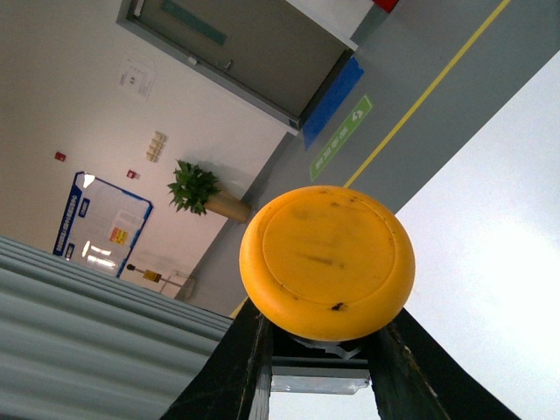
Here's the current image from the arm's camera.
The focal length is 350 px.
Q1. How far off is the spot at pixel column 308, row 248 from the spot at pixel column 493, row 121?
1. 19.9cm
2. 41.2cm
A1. 2.

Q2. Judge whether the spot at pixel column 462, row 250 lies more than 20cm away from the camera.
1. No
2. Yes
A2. 2.

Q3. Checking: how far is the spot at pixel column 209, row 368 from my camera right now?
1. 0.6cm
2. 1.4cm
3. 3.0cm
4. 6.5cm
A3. 4.

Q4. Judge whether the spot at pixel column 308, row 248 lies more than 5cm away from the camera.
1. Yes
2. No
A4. 1.

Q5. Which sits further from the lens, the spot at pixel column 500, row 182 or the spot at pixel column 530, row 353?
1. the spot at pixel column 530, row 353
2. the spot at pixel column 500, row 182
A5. 2.

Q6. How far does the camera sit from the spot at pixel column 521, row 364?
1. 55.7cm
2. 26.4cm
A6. 2.

